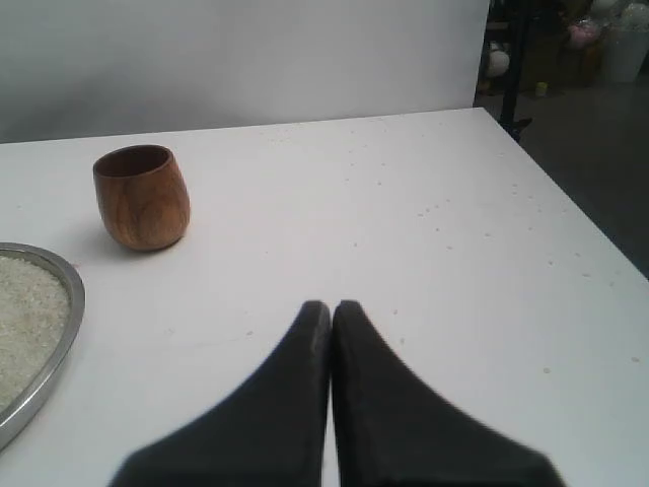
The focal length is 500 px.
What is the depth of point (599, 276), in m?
0.399
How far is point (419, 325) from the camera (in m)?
0.364
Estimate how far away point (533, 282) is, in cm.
39.6
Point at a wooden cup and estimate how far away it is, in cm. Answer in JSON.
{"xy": [140, 198], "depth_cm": 41.1}
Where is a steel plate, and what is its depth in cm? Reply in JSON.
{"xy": [64, 336], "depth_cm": 32.5}
